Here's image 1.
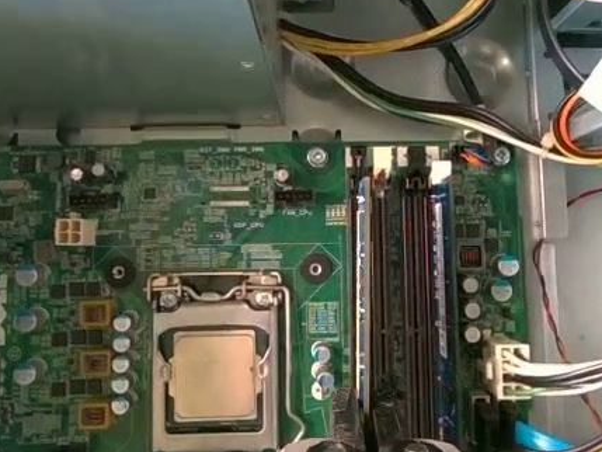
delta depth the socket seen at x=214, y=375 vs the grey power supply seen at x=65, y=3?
9.6 centimetres
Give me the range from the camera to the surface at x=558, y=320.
22.6 centimetres
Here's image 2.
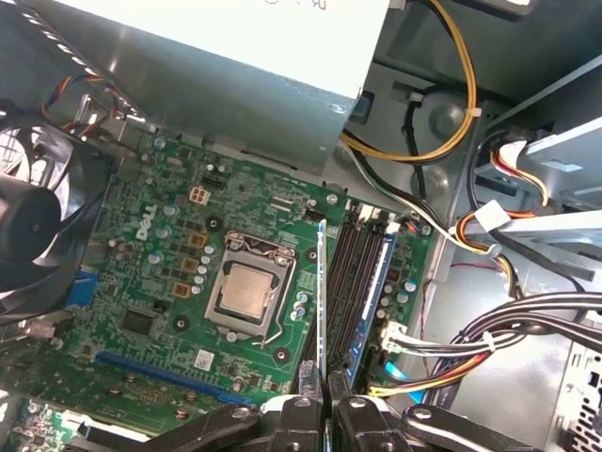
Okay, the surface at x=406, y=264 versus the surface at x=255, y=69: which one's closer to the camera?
the surface at x=255, y=69
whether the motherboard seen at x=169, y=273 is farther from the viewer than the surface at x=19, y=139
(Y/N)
Y
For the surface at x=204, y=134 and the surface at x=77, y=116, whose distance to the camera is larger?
the surface at x=204, y=134
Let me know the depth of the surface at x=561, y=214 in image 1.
21.9 centimetres
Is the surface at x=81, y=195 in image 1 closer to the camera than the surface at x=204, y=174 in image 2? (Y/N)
Y
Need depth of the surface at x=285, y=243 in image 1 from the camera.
21.7 centimetres
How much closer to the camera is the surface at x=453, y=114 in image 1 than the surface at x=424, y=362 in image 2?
7.1 centimetres
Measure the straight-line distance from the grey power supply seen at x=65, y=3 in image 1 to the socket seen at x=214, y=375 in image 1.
14.0 centimetres
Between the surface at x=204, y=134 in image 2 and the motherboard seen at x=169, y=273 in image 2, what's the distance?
10.3 centimetres
